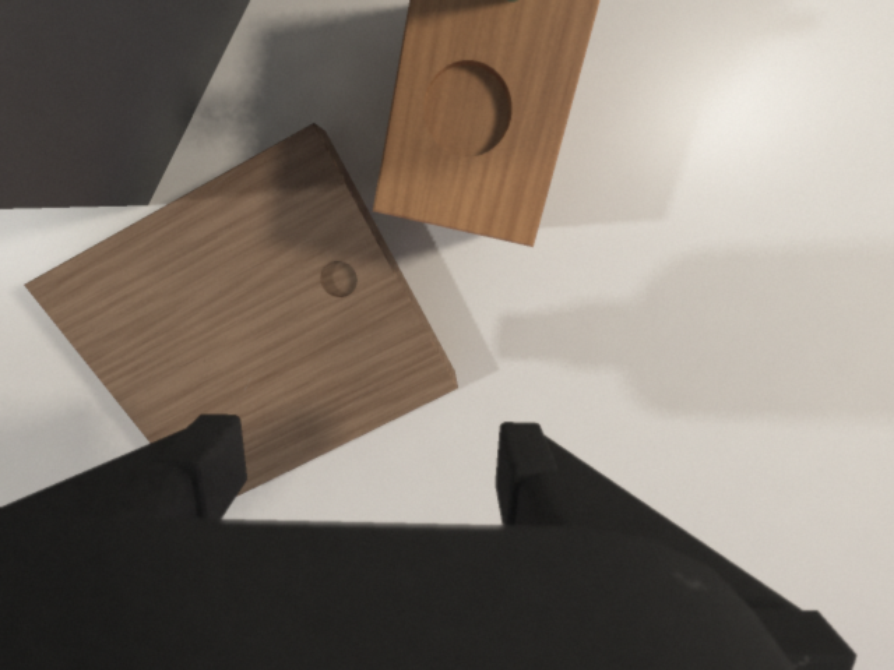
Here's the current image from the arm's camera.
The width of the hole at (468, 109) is 1.9cm.
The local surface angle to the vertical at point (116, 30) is 0°.
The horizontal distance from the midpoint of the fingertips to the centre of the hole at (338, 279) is 3.1cm.
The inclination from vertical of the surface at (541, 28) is 90°.
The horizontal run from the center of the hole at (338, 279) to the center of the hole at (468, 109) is 5.5cm.
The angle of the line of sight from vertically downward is 17°.
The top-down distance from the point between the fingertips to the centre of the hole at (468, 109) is 7.2cm.
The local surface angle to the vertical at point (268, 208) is 90°.
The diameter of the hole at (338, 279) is 1.1cm.
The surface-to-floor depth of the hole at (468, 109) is 0.4cm.
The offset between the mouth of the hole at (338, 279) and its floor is 0.3cm.
